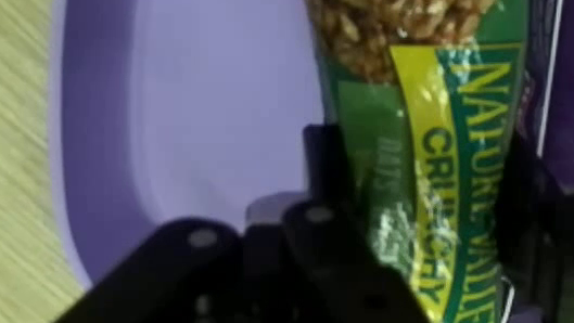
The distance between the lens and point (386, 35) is 13.6 cm.
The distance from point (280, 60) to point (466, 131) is 9.5 cm.
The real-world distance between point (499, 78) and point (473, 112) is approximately 0.7 cm.
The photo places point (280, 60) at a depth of 22.7 cm.
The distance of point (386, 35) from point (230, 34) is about 9.5 cm.
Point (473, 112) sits 14.1 cm from the camera.
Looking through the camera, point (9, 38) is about 22.7 cm away.
